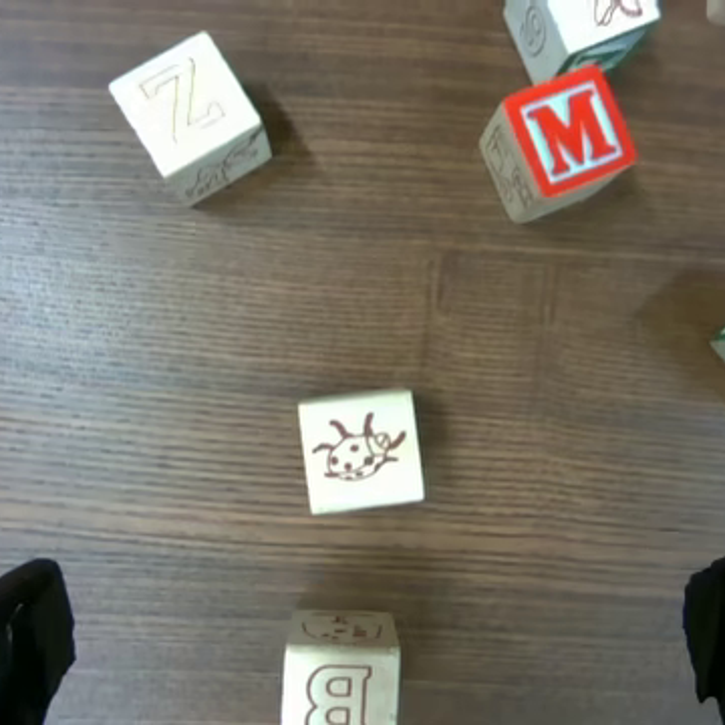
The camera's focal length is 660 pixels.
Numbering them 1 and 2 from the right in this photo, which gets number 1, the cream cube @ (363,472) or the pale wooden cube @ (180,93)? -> the cream cube
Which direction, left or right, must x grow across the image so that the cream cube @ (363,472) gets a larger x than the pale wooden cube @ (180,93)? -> right
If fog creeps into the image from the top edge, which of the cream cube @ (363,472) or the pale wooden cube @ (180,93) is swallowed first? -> the pale wooden cube
